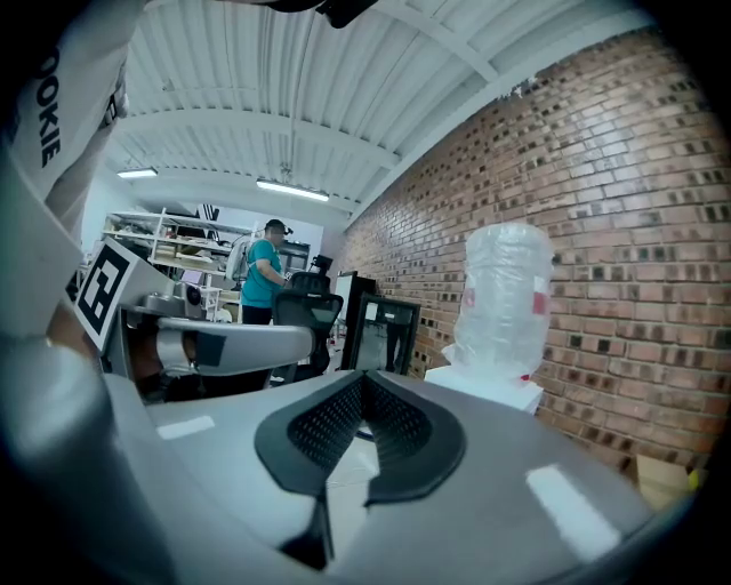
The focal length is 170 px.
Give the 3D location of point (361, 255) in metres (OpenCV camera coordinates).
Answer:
(-0.078, -0.482, 2.474)

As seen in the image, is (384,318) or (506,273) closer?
(506,273)

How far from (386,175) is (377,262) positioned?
1.33m

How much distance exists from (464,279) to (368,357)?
0.74 meters

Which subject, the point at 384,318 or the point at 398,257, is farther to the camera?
the point at 398,257

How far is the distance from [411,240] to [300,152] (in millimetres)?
2101

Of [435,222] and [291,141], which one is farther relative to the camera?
[291,141]

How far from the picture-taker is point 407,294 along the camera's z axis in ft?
4.40

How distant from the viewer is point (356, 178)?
99.59 inches

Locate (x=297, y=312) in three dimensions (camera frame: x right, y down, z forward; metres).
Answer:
(-0.455, 0.157, 1.083)

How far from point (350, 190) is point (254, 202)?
1.87 metres

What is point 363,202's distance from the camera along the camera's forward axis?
2756 millimetres

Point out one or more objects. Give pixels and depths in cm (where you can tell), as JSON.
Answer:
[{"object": "office chair", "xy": [303, 315], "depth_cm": 110.9}, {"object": "bottle", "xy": [503, 298], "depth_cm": 36.3}, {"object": "teal shirt", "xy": [259, 291]}]

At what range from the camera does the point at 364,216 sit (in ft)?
8.56

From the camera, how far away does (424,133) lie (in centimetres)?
144.2

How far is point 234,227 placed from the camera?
2.43m

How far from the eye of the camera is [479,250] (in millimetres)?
436

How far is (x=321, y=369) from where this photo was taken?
1217 mm
